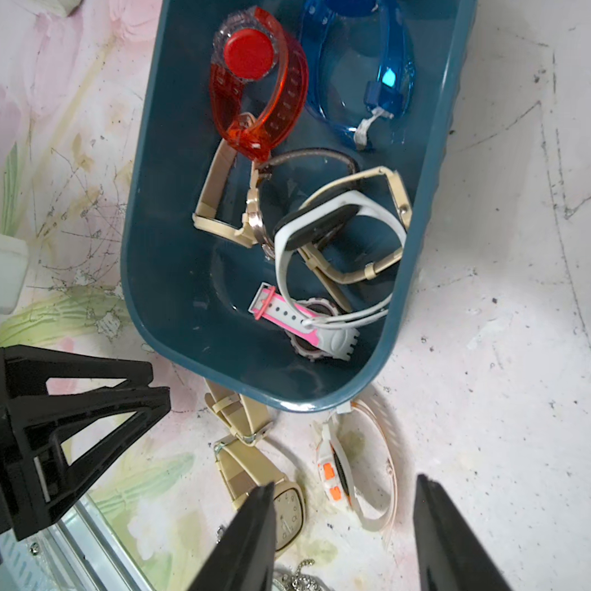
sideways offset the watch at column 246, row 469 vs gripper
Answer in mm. 59 millimeters to the left to line up with the watch at column 246, row 469.
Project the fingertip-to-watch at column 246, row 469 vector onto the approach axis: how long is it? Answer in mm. Close to 99 millimeters.
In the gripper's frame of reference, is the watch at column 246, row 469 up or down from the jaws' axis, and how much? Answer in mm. The up/down move of the end effector in its own frame that lines it up with the watch at column 246, row 469 is 107 millimeters down.
